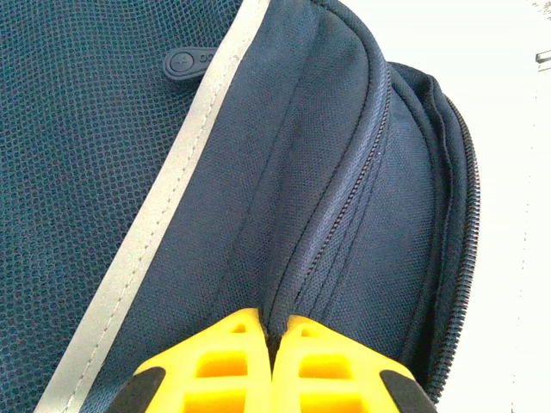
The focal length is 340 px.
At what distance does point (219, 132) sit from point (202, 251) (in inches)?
1.66

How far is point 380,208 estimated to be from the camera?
0.115m

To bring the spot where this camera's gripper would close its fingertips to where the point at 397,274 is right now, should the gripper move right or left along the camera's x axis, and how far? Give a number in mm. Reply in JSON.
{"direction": "right", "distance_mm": 42}

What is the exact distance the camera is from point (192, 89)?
13.1 centimetres

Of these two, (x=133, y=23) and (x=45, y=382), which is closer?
(x=45, y=382)

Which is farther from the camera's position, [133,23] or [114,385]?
[133,23]

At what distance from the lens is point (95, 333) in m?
0.108

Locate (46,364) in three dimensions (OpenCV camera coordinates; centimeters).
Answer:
(-6.9, 4.8, 10.4)

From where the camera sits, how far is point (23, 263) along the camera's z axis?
0.112m

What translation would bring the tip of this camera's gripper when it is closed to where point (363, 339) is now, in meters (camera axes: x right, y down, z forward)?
(0.029, 0.006, 0.012)

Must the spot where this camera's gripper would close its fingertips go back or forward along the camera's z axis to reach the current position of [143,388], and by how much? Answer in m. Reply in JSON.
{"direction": "back", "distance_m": 0.036}

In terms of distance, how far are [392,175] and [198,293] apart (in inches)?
3.05

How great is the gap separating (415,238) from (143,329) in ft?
0.314

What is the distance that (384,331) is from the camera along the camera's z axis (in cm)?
10.8

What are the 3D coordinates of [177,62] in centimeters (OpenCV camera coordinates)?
(-3.6, -5.7, 13.1)

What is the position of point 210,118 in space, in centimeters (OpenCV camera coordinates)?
(-2.1, -3.3, 12.2)

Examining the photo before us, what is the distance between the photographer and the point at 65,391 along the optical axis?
0.102 meters

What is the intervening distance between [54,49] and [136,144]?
0.051 meters

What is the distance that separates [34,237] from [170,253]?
0.048 meters

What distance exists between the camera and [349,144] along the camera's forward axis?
9.5 cm

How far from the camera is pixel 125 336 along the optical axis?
0.108 m

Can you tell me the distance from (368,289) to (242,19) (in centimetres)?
10.8

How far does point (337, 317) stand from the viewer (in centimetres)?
10.3

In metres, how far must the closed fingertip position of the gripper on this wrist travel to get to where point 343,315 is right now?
0.024
